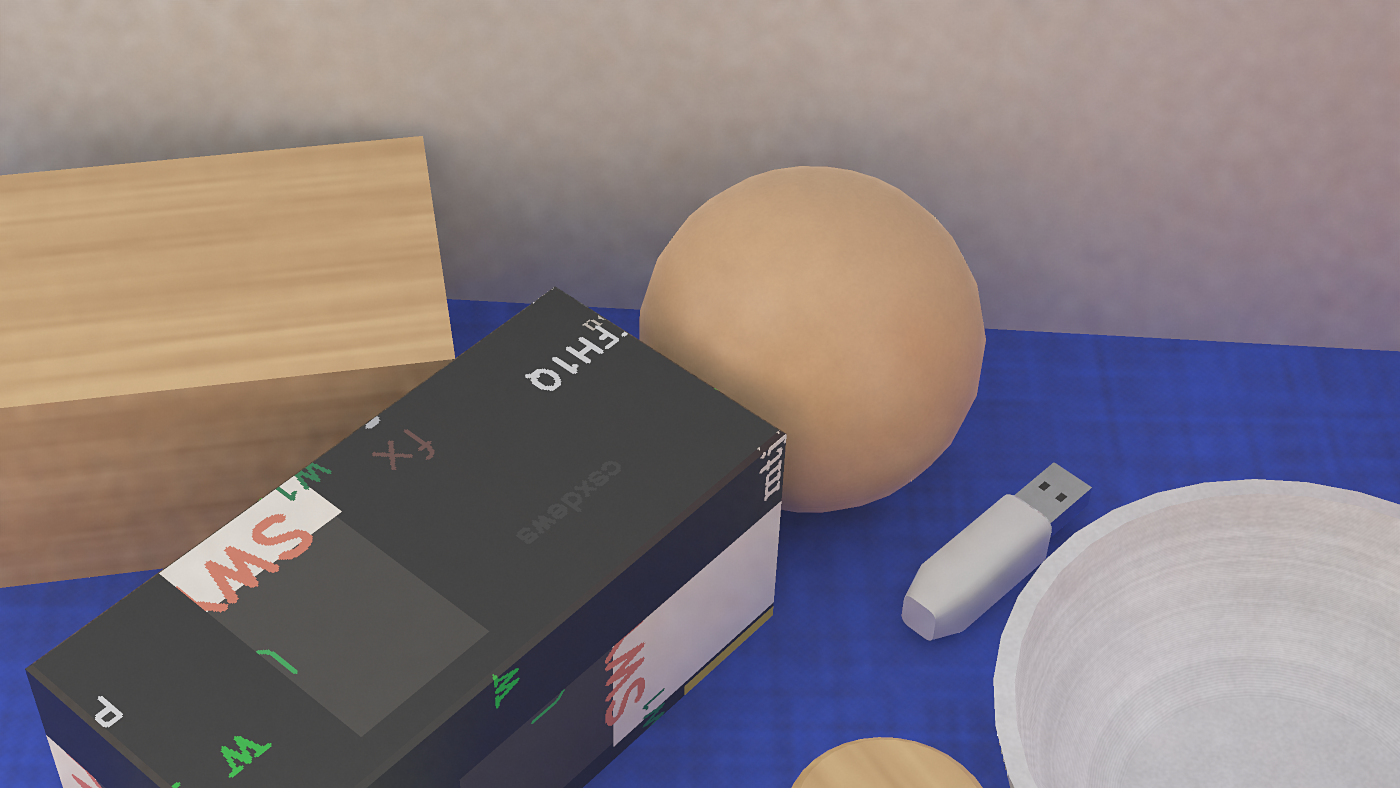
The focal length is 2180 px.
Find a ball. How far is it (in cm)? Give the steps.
Location: (825, 325)
Edges: (718, 195), (937, 457)
Span in pixels = sqrt((937 - 718)^2 + (457 - 195)^2) = 341 px
Real span: about 5.4 cm
Depth = focal length * real span / span in pixels = 2180 * 5.4 / 341 = 34.5 cm
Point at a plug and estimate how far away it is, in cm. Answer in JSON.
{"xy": [992, 554], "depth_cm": 35.0}
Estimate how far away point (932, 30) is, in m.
0.36
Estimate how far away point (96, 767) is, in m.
0.29
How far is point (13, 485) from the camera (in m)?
0.34
